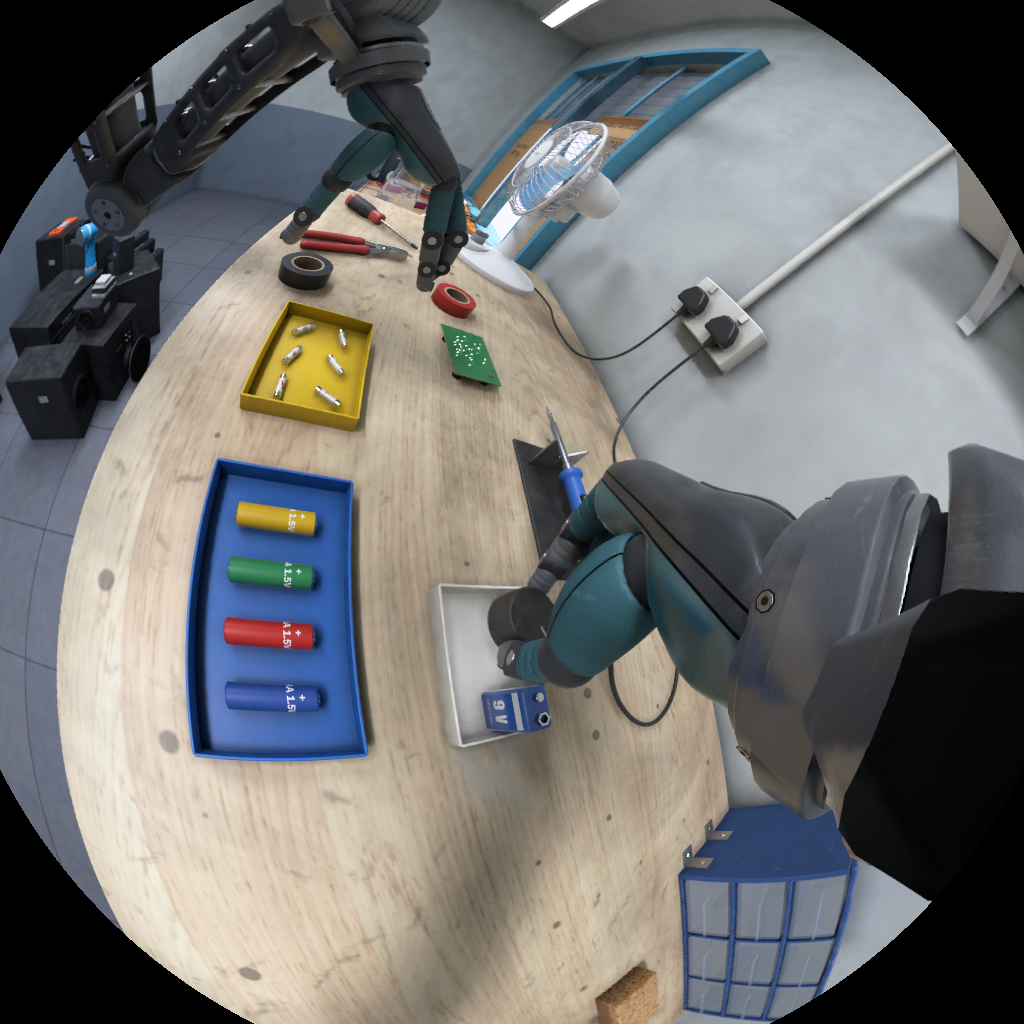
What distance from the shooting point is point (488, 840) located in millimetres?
149

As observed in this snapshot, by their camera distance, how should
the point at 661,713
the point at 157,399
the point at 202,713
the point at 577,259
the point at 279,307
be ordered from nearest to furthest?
1. the point at 202,713
2. the point at 157,399
3. the point at 279,307
4. the point at 661,713
5. the point at 577,259

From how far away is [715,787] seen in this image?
0.954 feet

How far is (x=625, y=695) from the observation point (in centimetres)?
27.8

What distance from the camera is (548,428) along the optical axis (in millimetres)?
406

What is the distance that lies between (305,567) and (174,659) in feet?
0.31

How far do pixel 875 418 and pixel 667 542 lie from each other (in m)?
0.45

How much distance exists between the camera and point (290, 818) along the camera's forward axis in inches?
3.91

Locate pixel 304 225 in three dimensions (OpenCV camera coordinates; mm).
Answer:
(-146, -201, 151)

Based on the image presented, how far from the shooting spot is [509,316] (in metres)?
0.52

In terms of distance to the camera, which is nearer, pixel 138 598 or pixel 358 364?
pixel 138 598

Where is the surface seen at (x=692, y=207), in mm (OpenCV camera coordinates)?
(371, -626, 442)

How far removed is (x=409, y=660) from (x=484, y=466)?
0.590 feet

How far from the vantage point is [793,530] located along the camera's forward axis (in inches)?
1.80

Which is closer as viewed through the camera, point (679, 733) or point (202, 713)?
point (202, 713)

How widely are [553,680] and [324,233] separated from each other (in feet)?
1.83

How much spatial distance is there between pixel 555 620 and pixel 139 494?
237 mm

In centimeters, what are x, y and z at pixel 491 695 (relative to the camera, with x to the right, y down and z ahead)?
(-1.3, 11.3, 19.2)

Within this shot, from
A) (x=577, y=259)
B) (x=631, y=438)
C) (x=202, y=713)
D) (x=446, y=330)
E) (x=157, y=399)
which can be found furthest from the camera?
(x=577, y=259)

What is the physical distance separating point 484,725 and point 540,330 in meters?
0.60

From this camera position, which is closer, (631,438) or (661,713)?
(661,713)

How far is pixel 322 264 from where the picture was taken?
27.4 centimetres

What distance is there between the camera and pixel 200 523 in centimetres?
13.0
